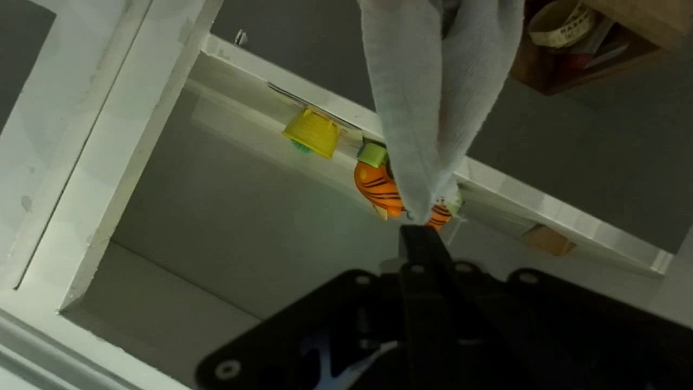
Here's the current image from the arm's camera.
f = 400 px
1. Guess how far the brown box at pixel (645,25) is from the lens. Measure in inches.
12.9 in.
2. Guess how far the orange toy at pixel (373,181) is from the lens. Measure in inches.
15.4 in.
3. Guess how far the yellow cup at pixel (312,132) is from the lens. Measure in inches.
15.4 in.
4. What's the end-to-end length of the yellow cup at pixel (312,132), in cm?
5.0 cm.
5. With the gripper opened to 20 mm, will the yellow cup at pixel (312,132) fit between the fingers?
No.
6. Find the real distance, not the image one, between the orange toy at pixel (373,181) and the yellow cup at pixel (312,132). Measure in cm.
7.7 cm.
